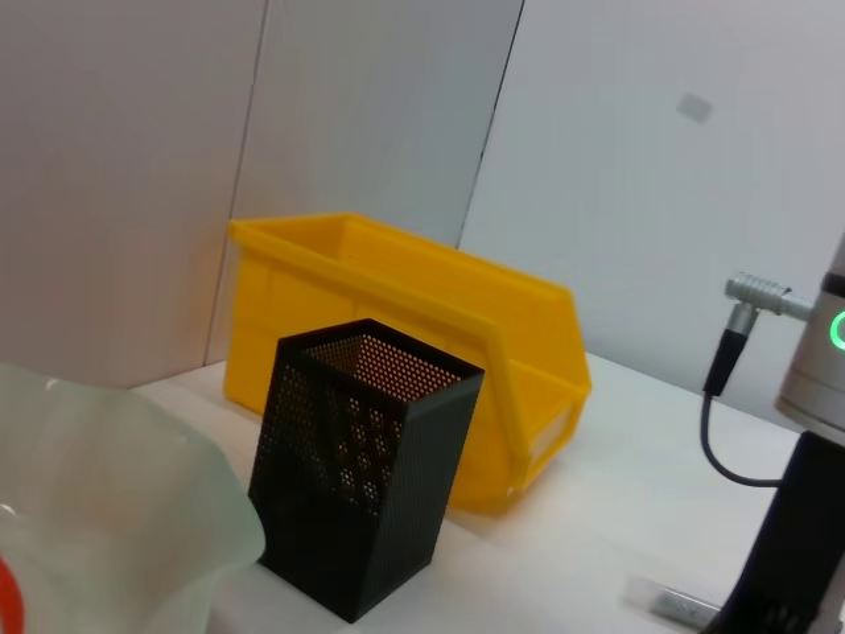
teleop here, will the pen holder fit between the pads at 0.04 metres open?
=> Nope
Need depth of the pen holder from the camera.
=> Approx. 0.343 metres
